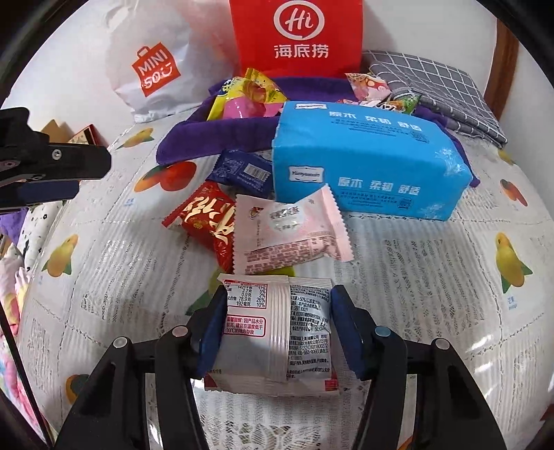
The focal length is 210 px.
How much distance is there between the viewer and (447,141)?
0.409 feet

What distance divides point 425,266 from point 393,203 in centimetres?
5.3

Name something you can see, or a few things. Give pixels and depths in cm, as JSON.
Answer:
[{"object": "pink packet", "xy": [287, 235], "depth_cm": 12.7}, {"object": "dark blue packet", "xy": [242, 171], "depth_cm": 17.0}, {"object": "white packet", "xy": [277, 329], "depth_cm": 9.2}, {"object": "red packet", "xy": [208, 222], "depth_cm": 13.4}]

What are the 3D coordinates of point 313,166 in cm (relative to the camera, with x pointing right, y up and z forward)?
(2.1, 4.5, 13.3)

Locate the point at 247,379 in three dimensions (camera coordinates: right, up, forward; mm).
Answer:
(-16, -66, 81)

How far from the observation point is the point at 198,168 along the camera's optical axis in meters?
0.21

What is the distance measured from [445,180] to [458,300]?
0.09m

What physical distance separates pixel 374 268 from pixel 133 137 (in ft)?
1.39

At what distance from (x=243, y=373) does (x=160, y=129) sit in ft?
1.25

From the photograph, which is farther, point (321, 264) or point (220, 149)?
point (220, 149)

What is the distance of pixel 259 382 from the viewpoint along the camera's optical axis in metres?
0.08

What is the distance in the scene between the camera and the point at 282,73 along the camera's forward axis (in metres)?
0.31

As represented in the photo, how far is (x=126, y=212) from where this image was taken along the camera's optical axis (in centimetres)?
18.1

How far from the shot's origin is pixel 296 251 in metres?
0.13

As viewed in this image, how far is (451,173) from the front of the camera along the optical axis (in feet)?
0.37

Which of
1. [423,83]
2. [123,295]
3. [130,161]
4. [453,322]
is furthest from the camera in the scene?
[423,83]

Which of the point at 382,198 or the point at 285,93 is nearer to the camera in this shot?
the point at 382,198

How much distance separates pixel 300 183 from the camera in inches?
5.70
